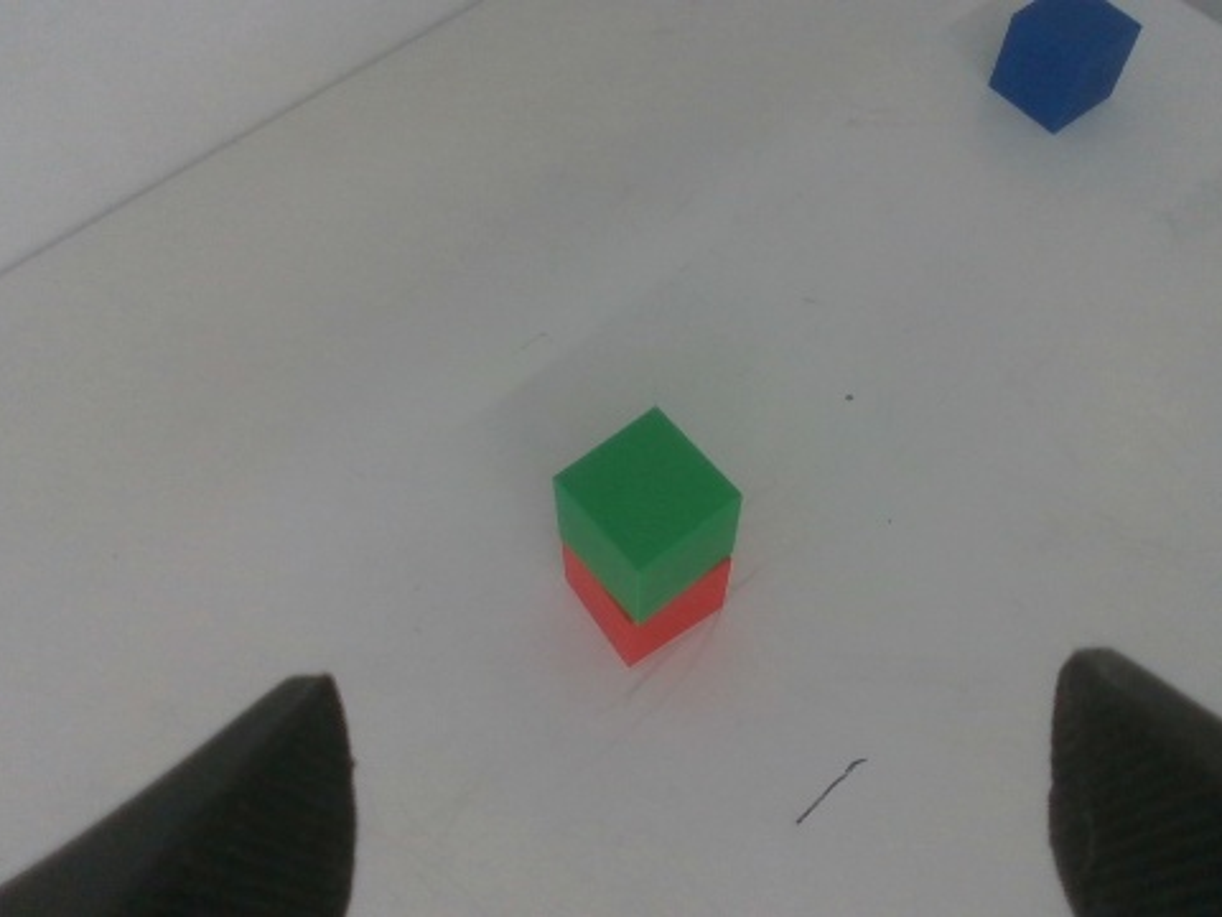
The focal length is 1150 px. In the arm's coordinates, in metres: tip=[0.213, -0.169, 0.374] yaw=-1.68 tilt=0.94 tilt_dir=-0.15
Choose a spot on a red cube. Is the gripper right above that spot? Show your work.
Red cube: pixel (675, 617)
Where the gripper would land: below the image
Gap right in the image ≈ 0.011 m
Gap up in the image ≈ 0.163 m
Image right, in the arm's axes = (cos(yaw), sin(yaw)) = (cos(-1.68), sin(-1.68)) = (-0.109, -0.994)
Image up, in the arm's axes = (-sin(yaw), cos(yaw)) = (0.994, -0.109)
Move = gap right · image right + gap up · image up = 0.011 · (-0.109, -0.994) + 0.163 · (0.994, -0.109) = (0.161, -0.029) m
New position = tip + move = (0.213, -0.169) + (0.161, -0.029) = (0.374, -0.198) m
Distance to move = √(0.161² + (-0.029)²) = 0.164 m
Lined up (within 0.02 m)? 0.164 ≥ 0.02, so no
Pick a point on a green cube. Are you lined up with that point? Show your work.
Green cube: pixel (650, 497)
Where the gripper would land: below the image
Gap right in the image ≈ 0.000 m
Gap up in the image ≈ 0.175 m
Image right, in the arm's axes = (cos(yaw), sin(yaw)) = (cos(-1.68), sin(-1.68)) = (-0.109, -0.994)
Image up, in the arm's axes = (-sin(yaw), cos(yaw)) = (0.994, -0.109)
Move = gap right · image right + gap up · image up = 0.000 · (-0.109, -0.994) + 0.175 · (0.994, -0.109) = (0.174, -0.019) m
New position = tip + move = (0.213, -0.169) + (0.174, -0.019) = (0.387, -0.188) m
Distance to move = √(0.174² + (-0.019)²) = 0.175 m
Lined up (within 0.02 m)? 0.175 ≥ 0.02, so no
